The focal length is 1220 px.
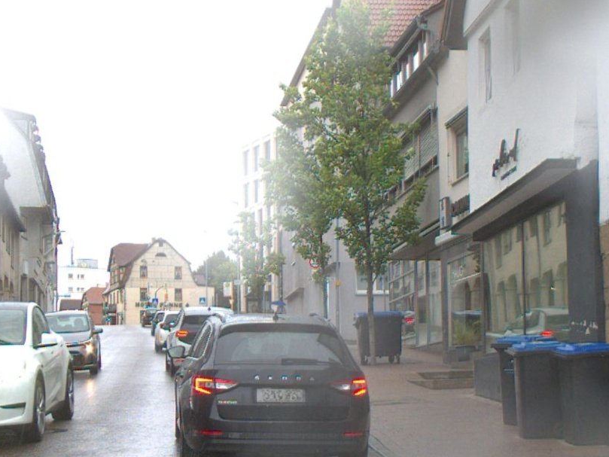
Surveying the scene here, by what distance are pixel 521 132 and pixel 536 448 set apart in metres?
5.52

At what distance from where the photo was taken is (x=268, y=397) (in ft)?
34.1

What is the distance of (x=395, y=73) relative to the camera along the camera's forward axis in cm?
3733

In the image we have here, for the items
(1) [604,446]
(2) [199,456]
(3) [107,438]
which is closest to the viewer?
(2) [199,456]

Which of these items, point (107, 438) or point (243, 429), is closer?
point (243, 429)

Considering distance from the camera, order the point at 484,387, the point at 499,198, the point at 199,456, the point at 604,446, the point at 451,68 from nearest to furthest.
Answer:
1. the point at 199,456
2. the point at 604,446
3. the point at 499,198
4. the point at 484,387
5. the point at 451,68

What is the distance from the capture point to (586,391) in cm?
1350

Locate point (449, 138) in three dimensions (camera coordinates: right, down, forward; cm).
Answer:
(361, -214, 3080)

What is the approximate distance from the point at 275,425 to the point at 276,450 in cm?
21

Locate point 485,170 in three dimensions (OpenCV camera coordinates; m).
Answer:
(2.83, -0.86, 19.34)

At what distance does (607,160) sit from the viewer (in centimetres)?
1435

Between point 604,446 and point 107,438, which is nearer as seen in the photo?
point 604,446

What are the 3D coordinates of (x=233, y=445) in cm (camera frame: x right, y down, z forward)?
(-61, 177, 1032)

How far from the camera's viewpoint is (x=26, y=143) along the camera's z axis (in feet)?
242

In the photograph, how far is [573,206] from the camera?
15.1 meters

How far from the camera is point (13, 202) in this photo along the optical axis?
73.0 m

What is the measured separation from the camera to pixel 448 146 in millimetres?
31025

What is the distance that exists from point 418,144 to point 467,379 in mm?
12381

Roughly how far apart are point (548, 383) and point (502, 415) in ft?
7.15

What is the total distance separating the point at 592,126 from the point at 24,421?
757 centimetres

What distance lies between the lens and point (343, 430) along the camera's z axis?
10429 mm

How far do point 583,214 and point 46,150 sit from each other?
62476 mm
